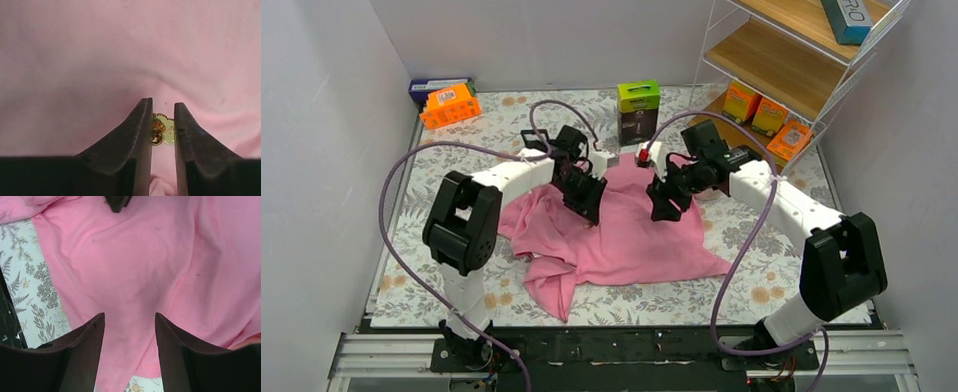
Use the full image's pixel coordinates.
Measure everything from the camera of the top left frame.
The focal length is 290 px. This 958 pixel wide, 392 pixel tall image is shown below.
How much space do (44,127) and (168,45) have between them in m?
0.082

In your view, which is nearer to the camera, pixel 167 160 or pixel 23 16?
pixel 23 16

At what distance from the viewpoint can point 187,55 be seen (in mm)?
170

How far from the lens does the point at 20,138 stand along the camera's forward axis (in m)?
0.162

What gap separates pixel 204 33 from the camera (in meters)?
0.167

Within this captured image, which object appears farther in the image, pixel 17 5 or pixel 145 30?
pixel 145 30

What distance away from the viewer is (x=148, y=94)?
6.91 inches

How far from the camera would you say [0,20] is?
129mm

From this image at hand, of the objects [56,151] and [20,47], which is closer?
[20,47]

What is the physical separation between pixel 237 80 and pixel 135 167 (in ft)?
0.475

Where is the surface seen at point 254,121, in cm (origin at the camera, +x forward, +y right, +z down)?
(21.9, 9.8, 1.9)

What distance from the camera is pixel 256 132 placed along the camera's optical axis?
0.737 ft

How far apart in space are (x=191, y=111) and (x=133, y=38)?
0.230 ft

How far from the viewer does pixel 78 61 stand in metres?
0.150

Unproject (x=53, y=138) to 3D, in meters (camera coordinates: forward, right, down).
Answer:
(0.169, -0.042, 0.022)

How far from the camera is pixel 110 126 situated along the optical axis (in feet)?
0.584

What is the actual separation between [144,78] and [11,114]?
7.1 cm
